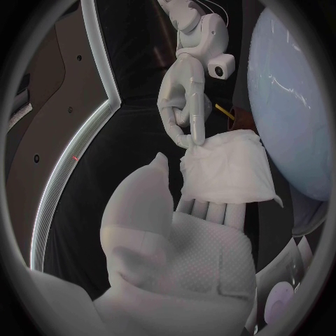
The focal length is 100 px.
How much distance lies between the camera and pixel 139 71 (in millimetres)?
923

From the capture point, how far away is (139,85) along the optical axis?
42.02 inches

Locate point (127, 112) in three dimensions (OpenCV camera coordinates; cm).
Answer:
(-59.1, -63.1, 118.0)

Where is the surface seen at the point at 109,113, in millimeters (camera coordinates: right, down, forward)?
(-910, -671, 1205)

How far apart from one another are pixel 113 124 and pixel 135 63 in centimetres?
69.4

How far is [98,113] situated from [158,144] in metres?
1.05

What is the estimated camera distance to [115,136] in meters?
0.98

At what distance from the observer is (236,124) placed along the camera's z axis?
0.26 meters

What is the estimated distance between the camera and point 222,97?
76.0cm

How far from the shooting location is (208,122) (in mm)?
759

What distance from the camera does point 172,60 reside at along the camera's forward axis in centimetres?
75.1

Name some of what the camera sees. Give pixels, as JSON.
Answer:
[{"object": "sheet face mask", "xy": [227, 171]}, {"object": "balloon", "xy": [294, 105]}]

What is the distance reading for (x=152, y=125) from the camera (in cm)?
92.2

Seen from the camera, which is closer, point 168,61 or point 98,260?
point 98,260

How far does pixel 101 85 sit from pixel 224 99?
1534 mm

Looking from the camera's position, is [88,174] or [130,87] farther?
[130,87]

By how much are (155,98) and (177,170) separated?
90.0cm

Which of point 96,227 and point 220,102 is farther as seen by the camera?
point 220,102
